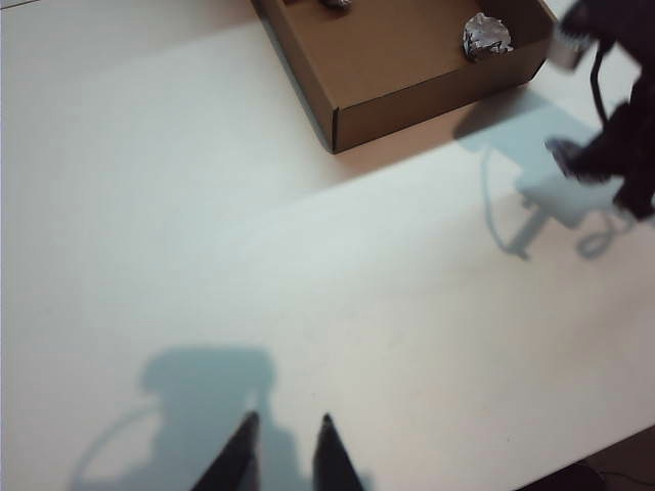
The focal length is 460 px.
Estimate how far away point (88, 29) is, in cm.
44.7
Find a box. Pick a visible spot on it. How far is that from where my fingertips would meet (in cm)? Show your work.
Where the fingertips would meet: pixel (290, 432), depth: about 9.5 cm
Box: pixel (409, 87), depth: about 36.0 cm
Forward = object depth - fingertip depth = 36.0 - 9.5 = 26.5 cm
Right of the fingertips: about 6.6 cm
Down from the fingertips: about -16.1 cm
Distance = sqrt(forward^2 + right^2 + down^2) = sqrt(26.5^2 + 6.6^2 + (-16.1)^2) = 31.7 cm
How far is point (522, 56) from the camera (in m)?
0.39
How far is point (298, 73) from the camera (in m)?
0.41
